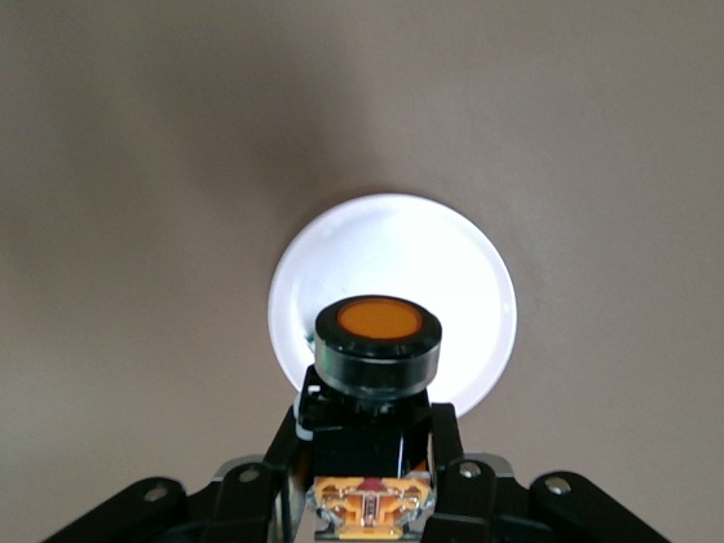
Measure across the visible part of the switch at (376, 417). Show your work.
Actual size ≈ 3.3 cm
Opposite edges: (302, 414), (426, 419)
Size in the image = √((426 - 302)² + (419 - 414)²) = 124 px
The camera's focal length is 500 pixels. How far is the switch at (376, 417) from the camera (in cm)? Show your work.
Depth = focal length · actual size / size in the image = 500 · 3.3 / 124 = 13.3 cm
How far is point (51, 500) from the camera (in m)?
0.410
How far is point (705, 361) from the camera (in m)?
0.398
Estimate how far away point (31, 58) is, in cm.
35.8
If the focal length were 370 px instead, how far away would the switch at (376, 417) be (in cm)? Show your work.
Depth = focal length · actual size / size in the image = 370 · 3.3 / 124 = 9.8 cm
